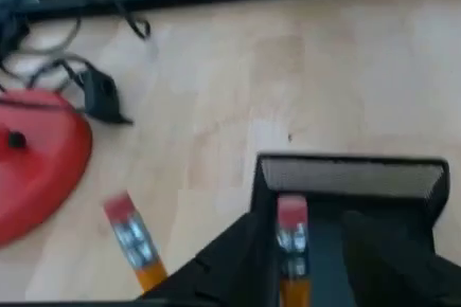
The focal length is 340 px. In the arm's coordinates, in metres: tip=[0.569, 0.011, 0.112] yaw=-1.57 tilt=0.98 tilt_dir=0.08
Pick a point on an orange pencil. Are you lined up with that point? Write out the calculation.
Orange pencil: at (293, 260)
Spot straight below the gripper: (306, 305)
Offset right in the picture ≈ -0.001 m
Offset up in the picture ≈ -0.021 m (measured parallel to the ground, though from here the point appears above the landing spot)
Picture right, in the arm's axes = (cos(yaw), sin(yaw)) = (cos(-1.57), sin(-1.57)) = (0.001, -1.000)
Picture up, in the arm's axes = (-sin(yaw), cos(yaw)) = (1.000, 0.001)
Move = offset right × picture right + offset up × picture up = -0.001 × (0.001, -1.000) + (-0.021) × (1.000, 0.001) = (-0.021, 0.001) m
New position = tip + move = (0.569, 0.011) + (-0.021, 0.001) = (0.548, 0.012) m
Length of the move = √((-0.021)² + 0.001²) = 0.021 m
Lined up (within 0.02 m)? 0.021 ≥ 0.02, so no
